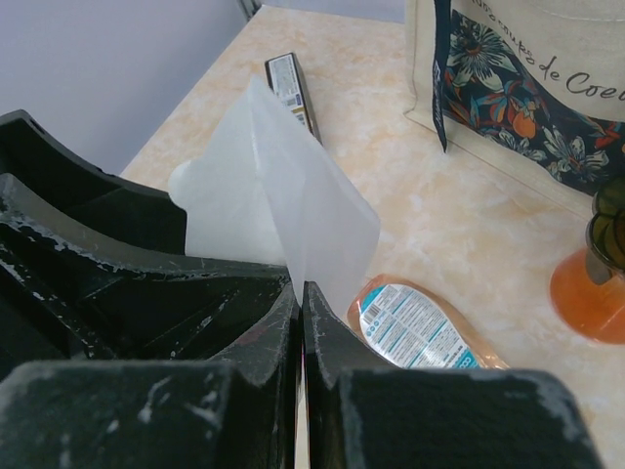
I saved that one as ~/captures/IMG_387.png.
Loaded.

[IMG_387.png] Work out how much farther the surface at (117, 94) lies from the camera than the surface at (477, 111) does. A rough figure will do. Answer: 9 inches
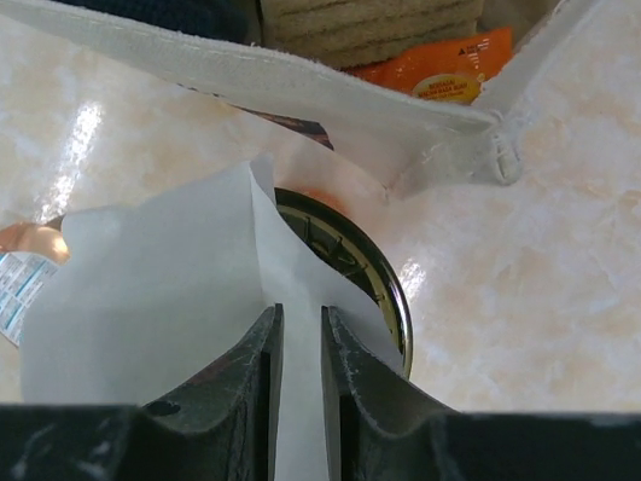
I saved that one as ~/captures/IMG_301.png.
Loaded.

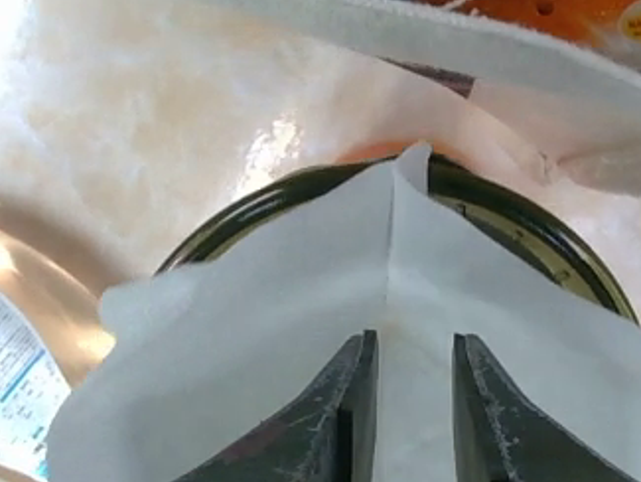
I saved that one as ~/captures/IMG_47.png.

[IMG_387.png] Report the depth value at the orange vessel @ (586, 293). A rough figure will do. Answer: 12 inches
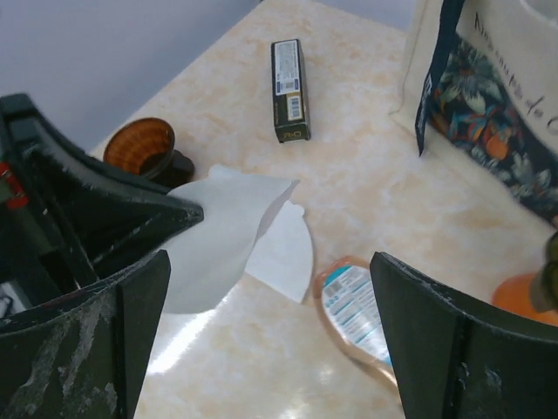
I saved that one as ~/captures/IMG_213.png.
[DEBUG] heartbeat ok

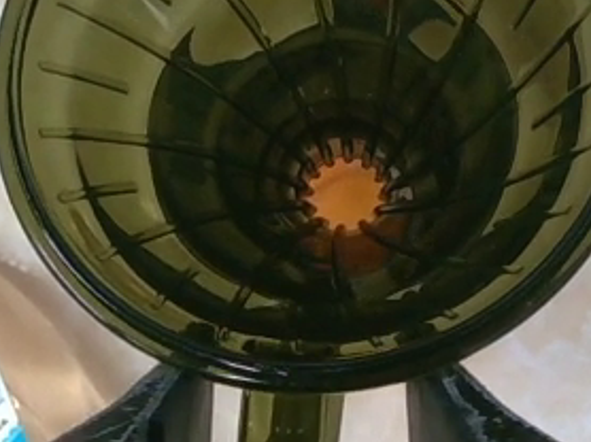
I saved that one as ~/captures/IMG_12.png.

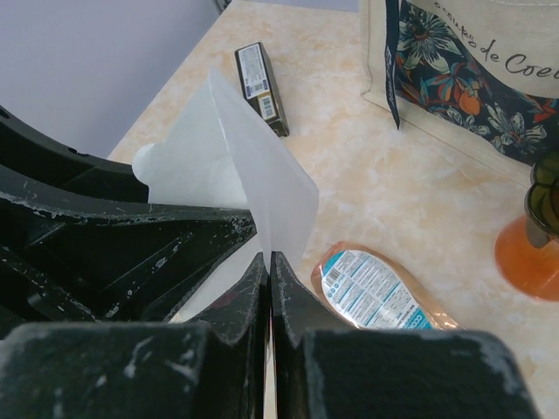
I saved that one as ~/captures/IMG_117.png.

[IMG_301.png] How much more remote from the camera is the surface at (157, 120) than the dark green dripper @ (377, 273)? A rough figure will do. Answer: 8 inches
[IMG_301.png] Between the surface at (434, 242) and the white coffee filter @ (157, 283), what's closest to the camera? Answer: the white coffee filter @ (157, 283)
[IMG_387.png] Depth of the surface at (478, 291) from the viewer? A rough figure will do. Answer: 15 inches
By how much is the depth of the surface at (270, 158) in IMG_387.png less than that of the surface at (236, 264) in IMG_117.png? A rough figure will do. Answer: 1 inch
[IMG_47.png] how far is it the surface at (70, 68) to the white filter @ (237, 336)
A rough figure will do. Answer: 10 inches
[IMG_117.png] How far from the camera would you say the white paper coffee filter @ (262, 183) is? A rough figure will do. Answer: 6 inches
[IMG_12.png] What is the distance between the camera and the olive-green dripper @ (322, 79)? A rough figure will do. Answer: 7 inches
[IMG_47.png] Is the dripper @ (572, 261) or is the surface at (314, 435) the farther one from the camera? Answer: the dripper @ (572, 261)
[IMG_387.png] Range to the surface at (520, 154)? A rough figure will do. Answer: 17 inches
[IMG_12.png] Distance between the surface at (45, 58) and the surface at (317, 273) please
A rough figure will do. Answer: 3 inches
